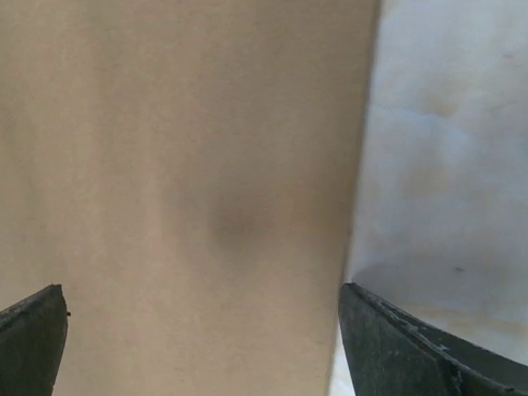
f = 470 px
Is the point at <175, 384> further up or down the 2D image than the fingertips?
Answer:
The point at <175, 384> is further down in the 2D image.
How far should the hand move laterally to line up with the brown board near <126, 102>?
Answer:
Estimate: 30 mm left.
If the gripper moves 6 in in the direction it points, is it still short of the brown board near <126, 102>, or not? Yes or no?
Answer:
no
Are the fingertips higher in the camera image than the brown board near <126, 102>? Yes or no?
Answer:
No.
